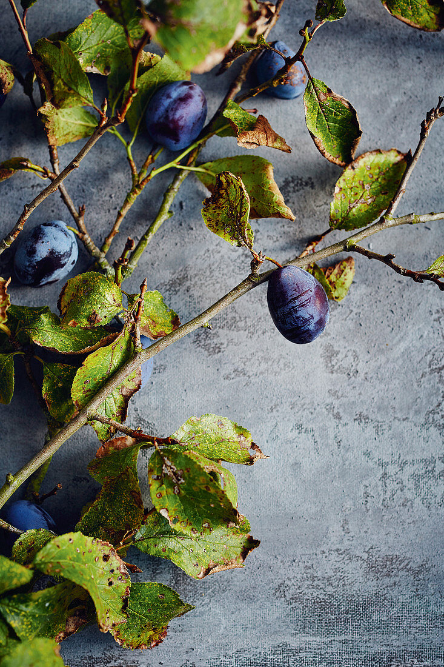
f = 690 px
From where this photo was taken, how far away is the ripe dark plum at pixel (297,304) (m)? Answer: 0.334 m
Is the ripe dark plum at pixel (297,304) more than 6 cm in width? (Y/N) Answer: N
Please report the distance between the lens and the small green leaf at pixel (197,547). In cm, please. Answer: 34.2 cm
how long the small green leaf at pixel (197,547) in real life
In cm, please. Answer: 6.1 cm
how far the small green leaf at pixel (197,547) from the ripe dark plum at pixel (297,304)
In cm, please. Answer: 12.9 cm
